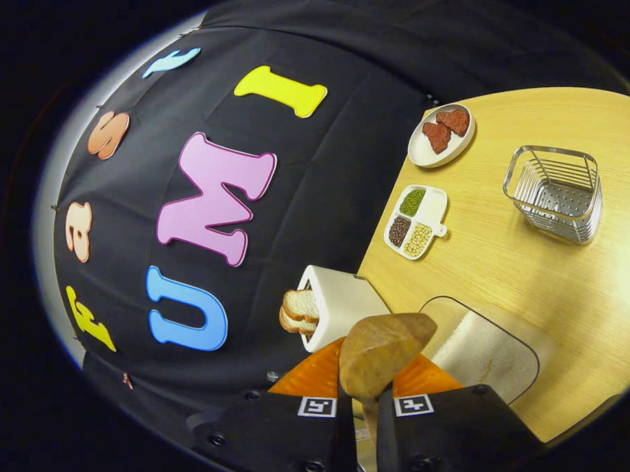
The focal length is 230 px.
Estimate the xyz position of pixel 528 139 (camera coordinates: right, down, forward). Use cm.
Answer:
(32.7, -18.9, 19.6)

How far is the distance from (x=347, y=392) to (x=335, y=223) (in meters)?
0.626

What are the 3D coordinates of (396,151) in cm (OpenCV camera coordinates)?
(27.8, -34.9, 70.3)

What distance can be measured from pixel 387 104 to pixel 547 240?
77.4cm

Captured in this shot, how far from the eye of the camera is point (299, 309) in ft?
1.244

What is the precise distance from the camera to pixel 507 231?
0.222 metres

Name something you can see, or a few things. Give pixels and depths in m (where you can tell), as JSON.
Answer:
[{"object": "wooden spoon", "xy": [382, 352], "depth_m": 0.073}, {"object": "glass rice tray", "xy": [526, 346]}]

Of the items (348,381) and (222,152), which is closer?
(348,381)

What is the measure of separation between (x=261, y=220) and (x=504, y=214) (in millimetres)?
585

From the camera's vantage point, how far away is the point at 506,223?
0.746ft

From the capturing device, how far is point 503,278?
8.25 inches

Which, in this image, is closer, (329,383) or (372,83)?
(329,383)

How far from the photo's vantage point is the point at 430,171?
1.411 ft

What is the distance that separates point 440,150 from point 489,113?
158mm

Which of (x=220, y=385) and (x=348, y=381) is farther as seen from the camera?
(x=220, y=385)

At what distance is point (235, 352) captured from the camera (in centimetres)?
64.3

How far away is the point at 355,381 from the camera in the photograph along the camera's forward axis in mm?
74

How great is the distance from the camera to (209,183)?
0.585 metres
